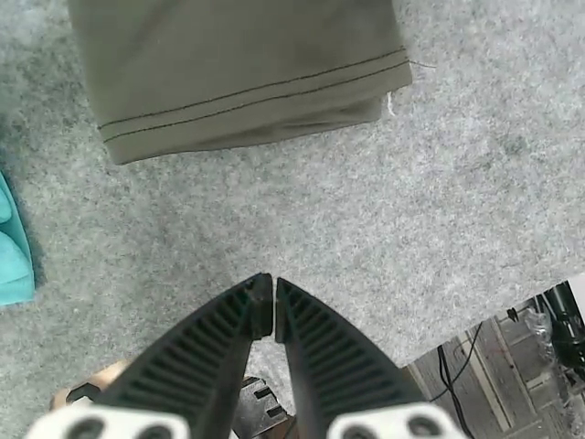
[request] What's the depth of the spot at pixel <564, 136> in this frame? Use centimeters. Leave out the unit.
[reply] 25.3
[request] What depth would a depth sensor at the camera report for the spot at pixel <380, 198>? Use centimeters. Leave out the unit.
[reply] 25.2
[request] What's the straight distance from the dark green shirt at <238, 63> over to the spot at pixel <380, 198>? Use centimeters. Leave out the unit.
[reply] 11.3
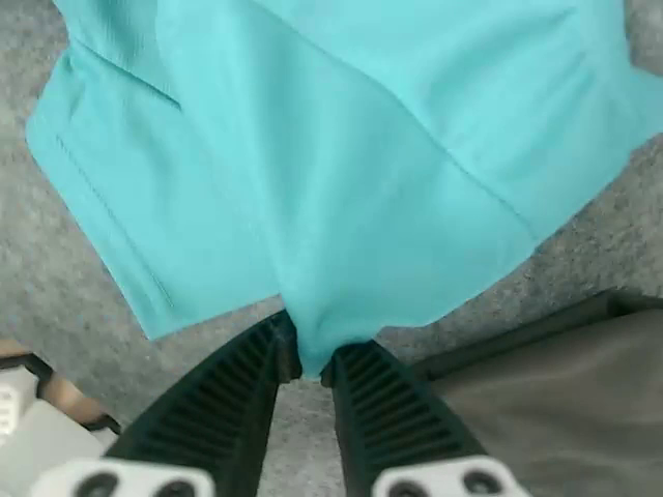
[request] What's the depth of the spot at pixel <616, 52> in this frame? Use centimeters. Leave out the unit.
[reply] 18.0
[request] What depth would a depth sensor at the camera report for the spot at pixel <543, 196>? Use centimeters. Leave out the unit.
[reply] 19.2
[request] What's the straight distance from the spot at pixel <535, 428> over to the spot at pixel <616, 52>? Use centimeters. Leave out the unit.
[reply] 18.8
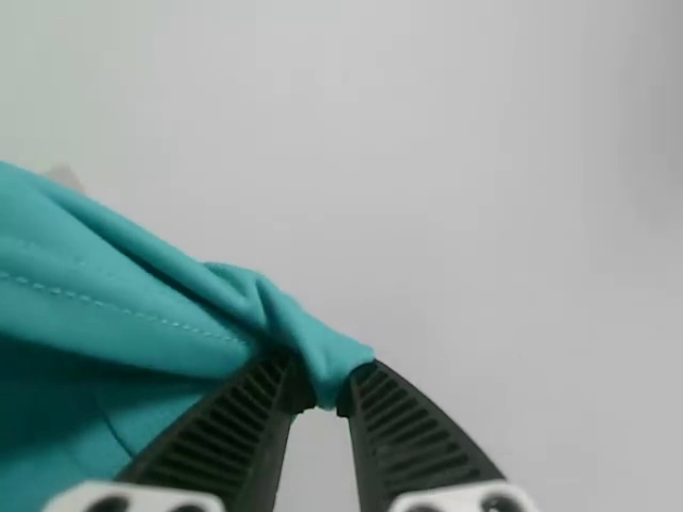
[request] What's the depth of the spot at pixel <519, 104> in this frame? Use centimeters. Leave out the unit.
[reply] 38.7
[request] What depth would a depth sensor at the camera report for the spot at pixel <225, 105>? Use centimeters. Leave out the unit.
[reply] 34.7
[request] What's the straight distance from the spot at pixel <212, 198> over to the spot at pixel <82, 57>? Use centimeters. Leave out the unit.
[reply] 13.3
